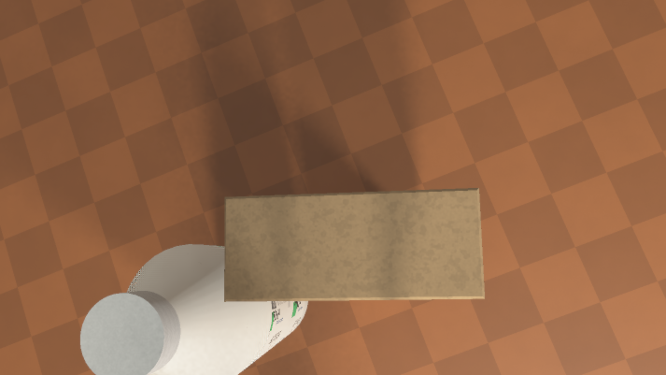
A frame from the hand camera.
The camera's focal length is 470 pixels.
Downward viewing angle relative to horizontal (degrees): 79
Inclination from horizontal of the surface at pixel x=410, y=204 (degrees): 0
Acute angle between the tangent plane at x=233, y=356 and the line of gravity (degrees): 28
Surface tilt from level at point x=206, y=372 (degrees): 62
